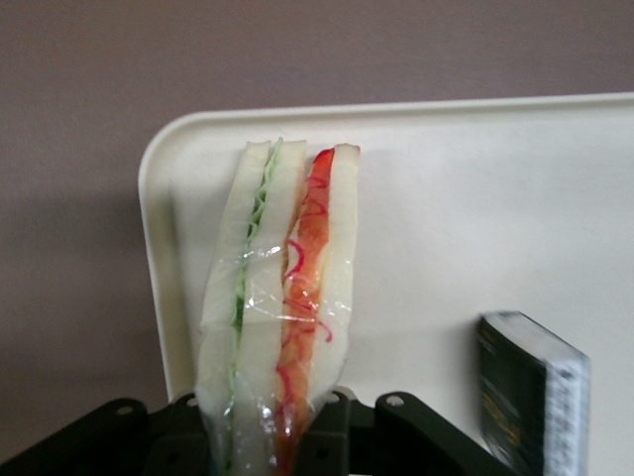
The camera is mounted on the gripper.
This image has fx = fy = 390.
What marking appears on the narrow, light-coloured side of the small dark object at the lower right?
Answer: Blurry dark printed markings
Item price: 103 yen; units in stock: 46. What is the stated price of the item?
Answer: The stated price of the item is 103 yen.
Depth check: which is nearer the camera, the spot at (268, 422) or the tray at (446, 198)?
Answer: the spot at (268, 422)
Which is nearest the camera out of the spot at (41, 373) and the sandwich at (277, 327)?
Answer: the sandwich at (277, 327)
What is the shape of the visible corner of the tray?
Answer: The visible corner of the tray is rounded.
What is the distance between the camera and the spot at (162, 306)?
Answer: about 20.1 centimeters
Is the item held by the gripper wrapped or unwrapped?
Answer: Wrapped in clear plastic
